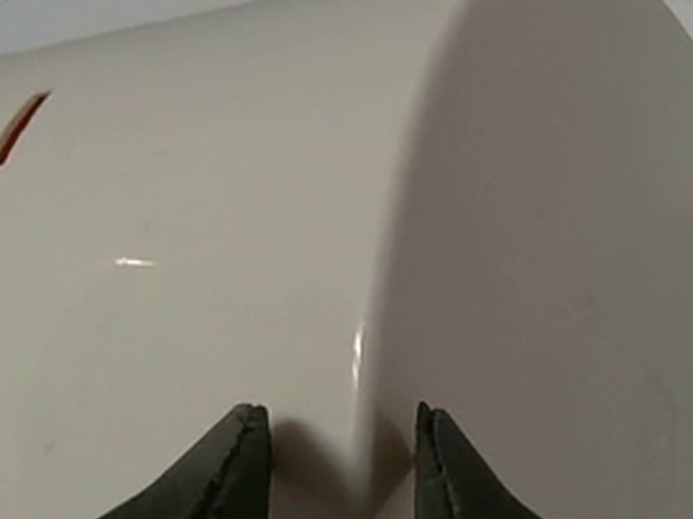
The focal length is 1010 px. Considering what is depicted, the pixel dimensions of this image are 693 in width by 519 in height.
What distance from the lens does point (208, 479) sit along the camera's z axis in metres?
0.111

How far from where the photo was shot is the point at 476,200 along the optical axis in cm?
16.6

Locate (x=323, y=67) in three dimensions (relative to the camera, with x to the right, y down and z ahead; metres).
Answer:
(-0.004, -0.033, 0.176)

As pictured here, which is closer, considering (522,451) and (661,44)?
(522,451)

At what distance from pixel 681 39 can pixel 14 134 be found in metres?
0.154

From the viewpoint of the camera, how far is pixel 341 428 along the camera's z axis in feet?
0.470

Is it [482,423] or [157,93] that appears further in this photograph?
[157,93]

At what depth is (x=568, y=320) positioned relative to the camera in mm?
189

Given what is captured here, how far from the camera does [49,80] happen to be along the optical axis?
224 mm

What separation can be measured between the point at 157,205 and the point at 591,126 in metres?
0.086

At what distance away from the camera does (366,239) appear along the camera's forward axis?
15.0 cm

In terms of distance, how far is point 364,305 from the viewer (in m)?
0.146

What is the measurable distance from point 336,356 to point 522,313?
0.043 m

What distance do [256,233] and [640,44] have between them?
0.346 ft

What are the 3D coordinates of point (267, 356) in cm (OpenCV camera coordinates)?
(-1.2, 1.5, 15.4)

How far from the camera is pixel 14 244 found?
0.198 m

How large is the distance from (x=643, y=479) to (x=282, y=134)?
11.2cm

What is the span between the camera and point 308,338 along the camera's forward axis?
0.150 metres

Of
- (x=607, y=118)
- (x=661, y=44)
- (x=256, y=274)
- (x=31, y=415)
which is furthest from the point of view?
(x=661, y=44)

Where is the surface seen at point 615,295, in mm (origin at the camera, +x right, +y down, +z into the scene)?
(55, 8, 204)

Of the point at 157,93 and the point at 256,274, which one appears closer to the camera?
the point at 256,274

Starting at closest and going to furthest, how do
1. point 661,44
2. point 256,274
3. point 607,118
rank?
point 256,274, point 607,118, point 661,44
